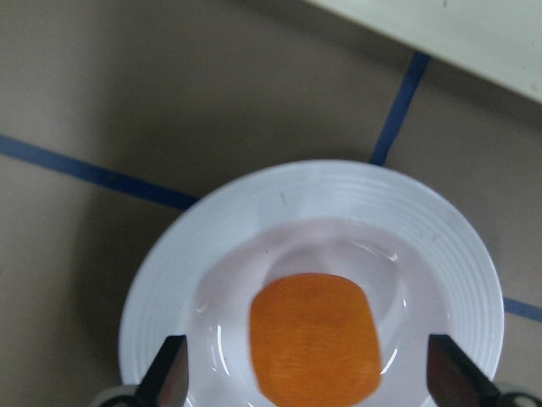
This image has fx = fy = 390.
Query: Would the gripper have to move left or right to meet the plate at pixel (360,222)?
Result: Right, that's it.
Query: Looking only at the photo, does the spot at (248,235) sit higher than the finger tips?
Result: Yes.
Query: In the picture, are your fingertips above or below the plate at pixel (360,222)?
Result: In the picture, the fingertips are below the plate at pixel (360,222).
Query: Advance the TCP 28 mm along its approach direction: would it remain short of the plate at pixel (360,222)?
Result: yes
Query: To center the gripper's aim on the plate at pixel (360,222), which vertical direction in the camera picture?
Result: Up from the camera's view.
